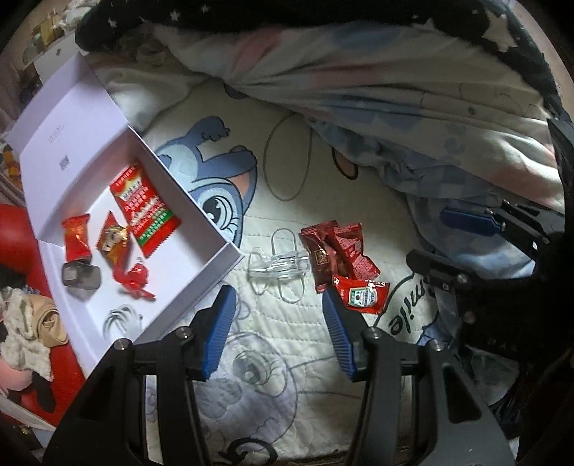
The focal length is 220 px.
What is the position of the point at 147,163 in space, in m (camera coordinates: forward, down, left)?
(0.229, -0.087, 0.168)

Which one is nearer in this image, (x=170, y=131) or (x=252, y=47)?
(x=252, y=47)

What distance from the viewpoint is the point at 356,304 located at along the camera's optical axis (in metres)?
0.21

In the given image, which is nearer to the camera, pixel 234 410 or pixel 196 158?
pixel 234 410

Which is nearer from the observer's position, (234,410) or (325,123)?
(234,410)

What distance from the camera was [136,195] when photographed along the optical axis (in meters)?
0.23

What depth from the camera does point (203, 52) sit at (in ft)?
0.67

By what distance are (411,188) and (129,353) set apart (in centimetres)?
29.7

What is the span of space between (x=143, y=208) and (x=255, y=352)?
209 millimetres

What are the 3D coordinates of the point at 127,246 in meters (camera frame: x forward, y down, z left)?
(0.212, 0.016, 0.182)

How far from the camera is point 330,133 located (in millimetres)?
253

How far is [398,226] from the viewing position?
0.784ft

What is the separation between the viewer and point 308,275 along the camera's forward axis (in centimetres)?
21.7

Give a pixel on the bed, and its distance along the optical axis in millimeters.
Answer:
[287,358], 193 millimeters

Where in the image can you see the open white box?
(215, 229)

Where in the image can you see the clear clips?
(278, 267)

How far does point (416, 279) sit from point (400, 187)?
0.12 meters

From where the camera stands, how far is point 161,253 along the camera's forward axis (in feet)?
0.73

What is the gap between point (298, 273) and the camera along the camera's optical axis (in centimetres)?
21.7

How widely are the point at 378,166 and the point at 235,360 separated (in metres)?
0.28
